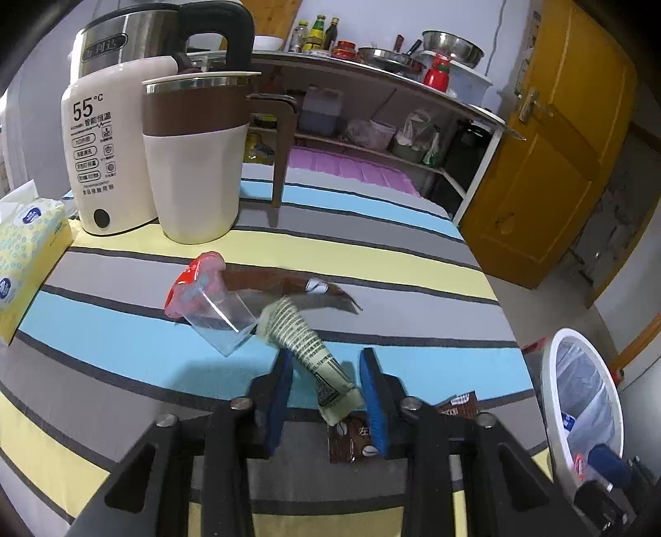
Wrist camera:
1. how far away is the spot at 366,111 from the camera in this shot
968 mm
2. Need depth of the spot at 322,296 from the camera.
180 mm
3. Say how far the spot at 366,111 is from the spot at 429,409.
1256 mm
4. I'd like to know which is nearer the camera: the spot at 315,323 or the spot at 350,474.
The spot at 350,474
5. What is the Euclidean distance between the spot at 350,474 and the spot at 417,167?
1340 mm
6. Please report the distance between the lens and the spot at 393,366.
153 mm
